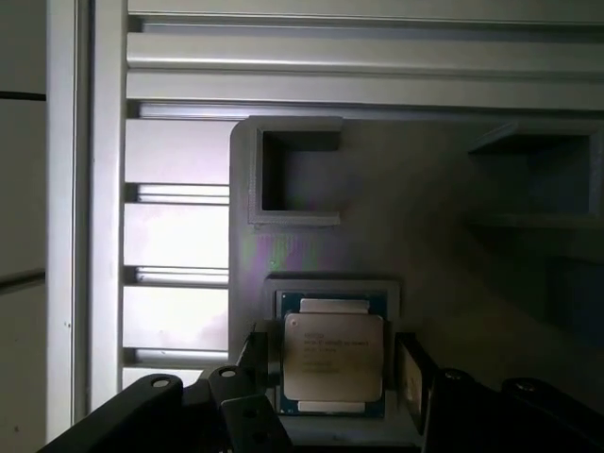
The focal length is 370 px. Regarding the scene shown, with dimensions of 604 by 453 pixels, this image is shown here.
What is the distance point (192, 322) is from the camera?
17.8 cm

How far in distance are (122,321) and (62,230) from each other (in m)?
0.05

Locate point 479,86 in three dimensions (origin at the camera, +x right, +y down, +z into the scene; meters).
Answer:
(0.083, -0.068, 0.173)

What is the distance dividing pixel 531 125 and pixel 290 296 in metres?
0.12

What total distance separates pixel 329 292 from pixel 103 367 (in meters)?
0.12

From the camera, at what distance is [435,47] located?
173 mm

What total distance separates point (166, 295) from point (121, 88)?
0.330ft

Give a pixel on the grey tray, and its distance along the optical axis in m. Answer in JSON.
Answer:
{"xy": [425, 189], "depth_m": 0.168}

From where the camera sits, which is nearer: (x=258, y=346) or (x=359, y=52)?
(x=258, y=346)

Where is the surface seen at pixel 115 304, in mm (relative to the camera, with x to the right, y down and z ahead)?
(-90, 35, 178)

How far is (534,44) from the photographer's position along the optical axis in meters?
0.17

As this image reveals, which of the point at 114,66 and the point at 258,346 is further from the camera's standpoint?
the point at 114,66

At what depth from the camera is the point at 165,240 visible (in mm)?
177

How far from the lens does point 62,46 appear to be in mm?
173

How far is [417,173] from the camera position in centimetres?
16.8

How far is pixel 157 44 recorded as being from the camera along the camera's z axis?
0.17 m

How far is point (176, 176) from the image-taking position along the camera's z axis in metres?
0.18

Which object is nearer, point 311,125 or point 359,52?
point 311,125
